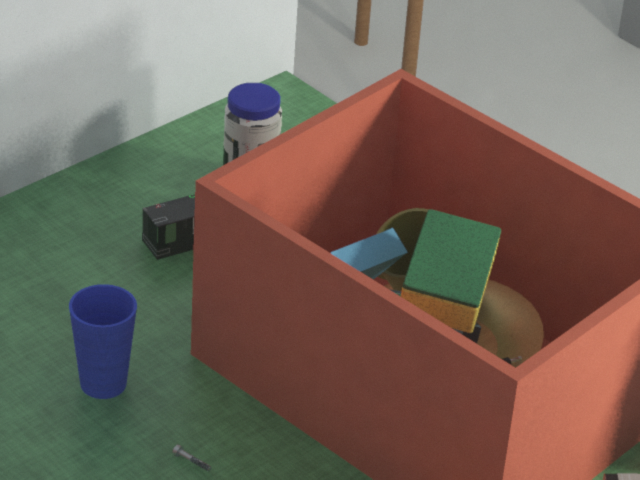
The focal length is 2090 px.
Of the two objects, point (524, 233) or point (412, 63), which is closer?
point (524, 233)

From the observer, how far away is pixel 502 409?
184.3 centimetres

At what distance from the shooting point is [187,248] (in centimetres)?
228.6

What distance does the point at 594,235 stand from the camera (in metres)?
2.09

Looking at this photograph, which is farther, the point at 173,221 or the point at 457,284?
the point at 173,221

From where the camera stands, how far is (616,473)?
80.67 inches

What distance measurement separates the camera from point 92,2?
229.8cm

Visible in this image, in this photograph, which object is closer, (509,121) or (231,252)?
(231,252)

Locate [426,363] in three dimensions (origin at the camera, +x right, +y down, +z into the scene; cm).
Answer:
(9.6, 11.1, 189.0)

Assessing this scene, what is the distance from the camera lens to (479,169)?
7.096 feet

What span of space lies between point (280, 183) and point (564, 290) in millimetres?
313

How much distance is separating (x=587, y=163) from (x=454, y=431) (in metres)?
2.02

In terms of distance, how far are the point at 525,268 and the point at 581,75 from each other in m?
1.98

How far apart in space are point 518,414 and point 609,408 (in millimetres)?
178

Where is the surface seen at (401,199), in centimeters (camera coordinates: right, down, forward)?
(8.8, -4.4, 226.9)

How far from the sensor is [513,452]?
1.87 metres

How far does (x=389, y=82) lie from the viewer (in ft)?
7.15
